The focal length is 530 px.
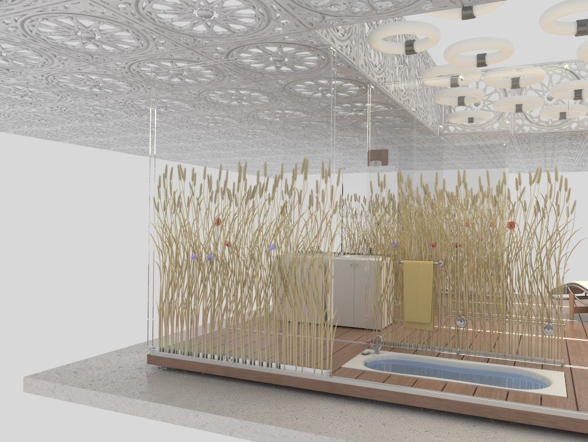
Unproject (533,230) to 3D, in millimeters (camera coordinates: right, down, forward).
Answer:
(2109, 82, 4657)

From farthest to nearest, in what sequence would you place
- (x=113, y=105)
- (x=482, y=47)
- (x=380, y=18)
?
(x=113, y=105) > (x=482, y=47) > (x=380, y=18)

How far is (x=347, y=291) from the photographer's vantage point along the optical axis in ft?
20.1

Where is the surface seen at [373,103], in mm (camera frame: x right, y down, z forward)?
(795, -1168, 5295)

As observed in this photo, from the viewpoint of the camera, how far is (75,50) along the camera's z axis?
4.97 m

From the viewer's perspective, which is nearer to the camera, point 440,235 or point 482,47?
point 440,235

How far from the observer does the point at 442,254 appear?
16.4 ft

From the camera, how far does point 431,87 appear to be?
5.05 metres

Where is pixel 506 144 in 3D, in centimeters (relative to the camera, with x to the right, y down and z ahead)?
(191, -69, 475)

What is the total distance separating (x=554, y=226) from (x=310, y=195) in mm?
2180

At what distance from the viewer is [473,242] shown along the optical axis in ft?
16.0

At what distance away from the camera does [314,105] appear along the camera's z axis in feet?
13.8

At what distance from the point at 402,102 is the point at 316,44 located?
1.07m

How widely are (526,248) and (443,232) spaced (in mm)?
733

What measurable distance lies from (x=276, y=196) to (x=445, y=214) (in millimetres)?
1698

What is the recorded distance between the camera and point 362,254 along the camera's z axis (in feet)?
21.8

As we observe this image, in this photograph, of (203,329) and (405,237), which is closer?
(203,329)

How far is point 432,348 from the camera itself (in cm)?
503

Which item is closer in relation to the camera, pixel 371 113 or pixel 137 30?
pixel 137 30

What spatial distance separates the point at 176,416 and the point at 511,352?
9.63 ft

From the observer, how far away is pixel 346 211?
6.72 metres

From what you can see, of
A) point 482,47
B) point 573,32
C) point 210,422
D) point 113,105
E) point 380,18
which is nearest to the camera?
point 210,422

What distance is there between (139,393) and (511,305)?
129 inches
